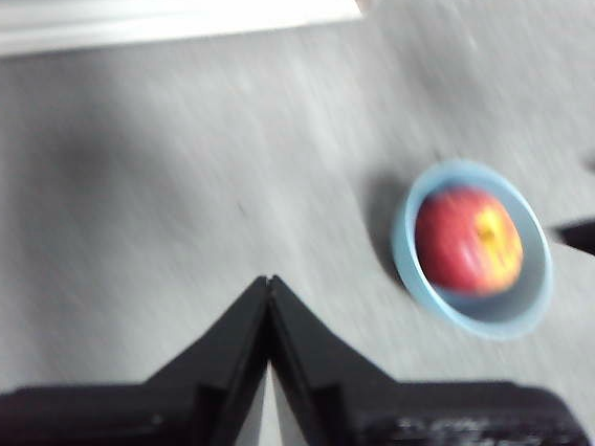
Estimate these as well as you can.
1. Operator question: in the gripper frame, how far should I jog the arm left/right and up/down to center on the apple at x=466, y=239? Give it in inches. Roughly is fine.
5 in right, 3 in down
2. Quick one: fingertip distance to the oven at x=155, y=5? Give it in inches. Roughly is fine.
11 in
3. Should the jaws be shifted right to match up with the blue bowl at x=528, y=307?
Yes
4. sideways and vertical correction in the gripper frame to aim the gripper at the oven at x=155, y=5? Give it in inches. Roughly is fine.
3 in left, 3 in up
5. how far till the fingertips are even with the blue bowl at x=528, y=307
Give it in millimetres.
187 mm
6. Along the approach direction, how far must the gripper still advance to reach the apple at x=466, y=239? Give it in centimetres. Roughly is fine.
20 cm
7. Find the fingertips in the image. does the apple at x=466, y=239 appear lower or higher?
Higher
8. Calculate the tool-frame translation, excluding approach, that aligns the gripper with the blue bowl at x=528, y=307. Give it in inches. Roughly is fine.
7 in right, 5 in down
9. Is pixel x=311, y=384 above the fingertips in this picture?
No
